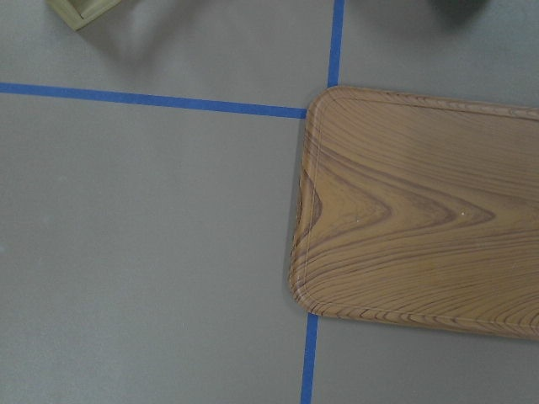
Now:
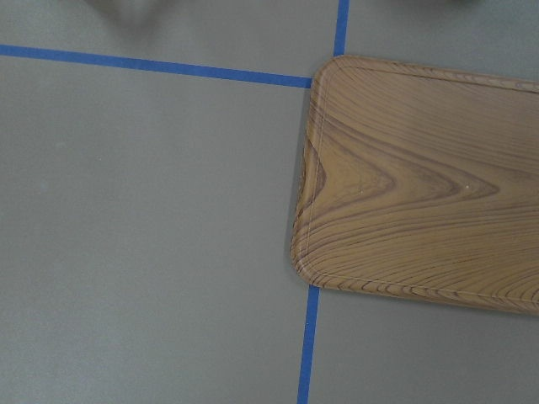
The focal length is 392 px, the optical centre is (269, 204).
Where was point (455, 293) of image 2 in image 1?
[453, 319]
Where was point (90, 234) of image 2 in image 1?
[92, 266]
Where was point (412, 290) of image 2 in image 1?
[410, 317]
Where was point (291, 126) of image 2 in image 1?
[287, 156]
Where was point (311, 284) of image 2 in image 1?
[309, 312]
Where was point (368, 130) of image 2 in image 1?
[363, 160]
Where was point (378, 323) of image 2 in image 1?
[377, 350]
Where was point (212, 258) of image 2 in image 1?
[212, 288]
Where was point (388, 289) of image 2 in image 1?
[386, 316]
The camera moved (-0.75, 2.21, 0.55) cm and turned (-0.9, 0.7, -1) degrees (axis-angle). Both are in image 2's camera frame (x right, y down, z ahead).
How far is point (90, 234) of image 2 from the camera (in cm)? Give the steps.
Match in image 1: (92, 266)
Lens distortion: small
Without the rotation = (92, 266) rotated by (0.9, -0.7, 1) degrees = (86, 257)
Shift in y = 257 - 234 = 23 px
Pixels from centre = 257 - 204 = 53 px
Depth = (focal length × move down - pixels from centre × move ahead) / shift = (392 × 2.21 - 53 × 0.55) / 23 = (866.32 - 29.15) / 23 = 837.17 / 23 = 36.4 cm
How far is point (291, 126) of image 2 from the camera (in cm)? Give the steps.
Match in image 1: (287, 156)
Lens distortion: small
Without the rotation = (287, 156) rotated by (0.9, -0.7, 1) degrees = (283, 150)
Shift in y = 150 - 126 = 24 px
Pixels from centre = 150 - 204 = -54 px
Depth = (focal length × move down - pixels from centre × move ahead) / shift = (392 × 2.21 - (-54) × 0.55) / 24 = (866.32 - (-29.7)) / 24 = 896.02 / 24 = 37.3 cm
